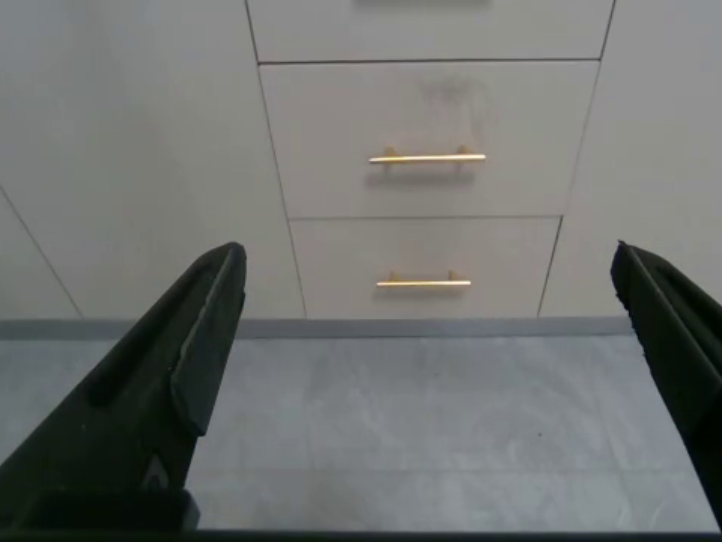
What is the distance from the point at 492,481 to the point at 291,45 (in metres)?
0.644

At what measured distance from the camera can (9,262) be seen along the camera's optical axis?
86.5 cm

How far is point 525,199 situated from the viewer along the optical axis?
70.0cm

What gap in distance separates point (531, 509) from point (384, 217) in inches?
18.43

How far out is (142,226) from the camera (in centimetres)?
78.6

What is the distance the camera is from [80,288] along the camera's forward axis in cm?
90.0

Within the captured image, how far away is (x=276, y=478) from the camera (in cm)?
72.2

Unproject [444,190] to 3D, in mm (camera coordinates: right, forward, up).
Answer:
(120, 695, 115)

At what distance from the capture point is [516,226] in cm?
73.7

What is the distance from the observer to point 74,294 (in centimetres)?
91.6

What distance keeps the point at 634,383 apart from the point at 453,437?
0.326 metres

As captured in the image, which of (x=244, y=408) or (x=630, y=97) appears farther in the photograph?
(x=244, y=408)

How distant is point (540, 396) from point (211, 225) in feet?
1.953

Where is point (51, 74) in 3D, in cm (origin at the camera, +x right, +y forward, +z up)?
(-37.4, 62.0, 23.9)

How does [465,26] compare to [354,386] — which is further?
[354,386]

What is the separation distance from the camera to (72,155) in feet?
2.301

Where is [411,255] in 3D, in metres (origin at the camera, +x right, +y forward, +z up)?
(0.082, 0.783, 0.025)

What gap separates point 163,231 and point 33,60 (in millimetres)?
272

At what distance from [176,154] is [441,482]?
595mm

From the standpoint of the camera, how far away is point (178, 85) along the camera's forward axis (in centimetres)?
61.4
